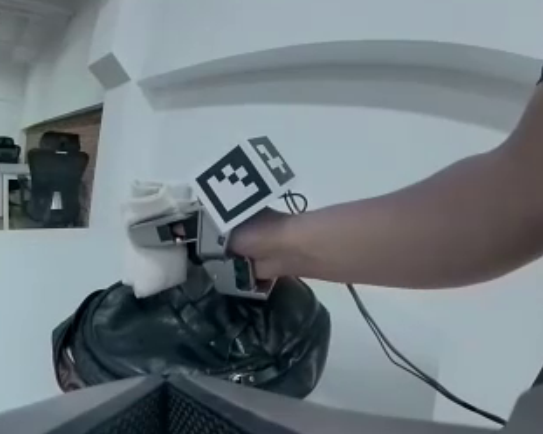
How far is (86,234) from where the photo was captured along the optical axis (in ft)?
2.134

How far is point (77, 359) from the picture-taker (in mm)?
203

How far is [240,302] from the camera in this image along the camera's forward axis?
1.114 feet

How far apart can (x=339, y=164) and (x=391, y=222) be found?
2.514 ft

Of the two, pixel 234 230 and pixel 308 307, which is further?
pixel 308 307

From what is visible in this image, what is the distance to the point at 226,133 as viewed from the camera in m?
1.218

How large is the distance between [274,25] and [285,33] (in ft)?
0.220

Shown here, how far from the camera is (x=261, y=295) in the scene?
28.4 centimetres

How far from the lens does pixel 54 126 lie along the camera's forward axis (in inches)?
106.26

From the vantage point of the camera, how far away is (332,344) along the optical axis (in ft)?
1.604

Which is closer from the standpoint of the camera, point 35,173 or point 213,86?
point 213,86

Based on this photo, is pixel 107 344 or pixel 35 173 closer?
pixel 107 344

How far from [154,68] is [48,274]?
4.281ft

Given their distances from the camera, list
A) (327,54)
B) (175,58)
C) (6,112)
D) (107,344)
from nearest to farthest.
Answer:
(107,344), (327,54), (175,58), (6,112)

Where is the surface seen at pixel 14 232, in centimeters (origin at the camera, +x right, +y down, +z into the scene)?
(-69.4, 2.5, 49.6)

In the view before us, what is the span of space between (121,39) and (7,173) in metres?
1.701

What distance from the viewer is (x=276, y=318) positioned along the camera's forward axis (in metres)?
0.326

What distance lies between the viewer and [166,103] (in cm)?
144.1

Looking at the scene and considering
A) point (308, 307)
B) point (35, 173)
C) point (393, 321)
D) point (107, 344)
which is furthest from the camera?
point (35, 173)

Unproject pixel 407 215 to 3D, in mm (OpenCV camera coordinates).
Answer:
(111, -3, 224)

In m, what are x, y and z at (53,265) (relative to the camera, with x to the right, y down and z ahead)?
(-0.448, 0.097, 0.416)

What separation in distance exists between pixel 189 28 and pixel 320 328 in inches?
54.60

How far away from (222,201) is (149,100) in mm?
1561
